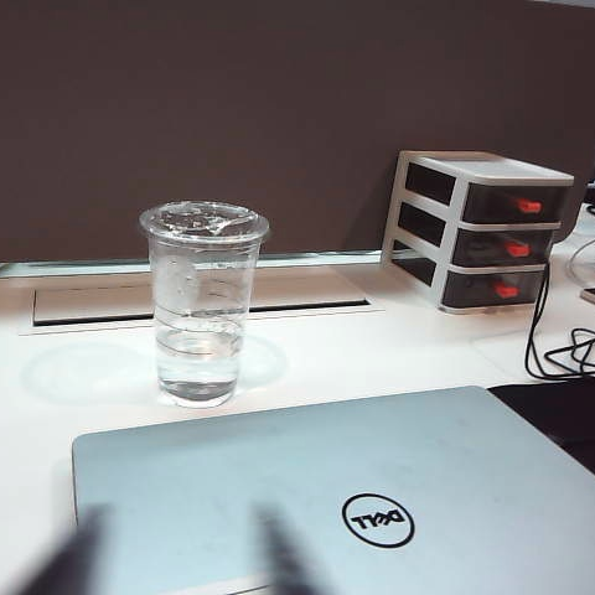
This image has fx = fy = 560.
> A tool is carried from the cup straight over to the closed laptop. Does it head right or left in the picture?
Right.
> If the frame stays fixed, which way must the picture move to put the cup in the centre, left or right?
Right.
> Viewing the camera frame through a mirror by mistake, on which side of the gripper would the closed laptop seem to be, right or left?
Left.
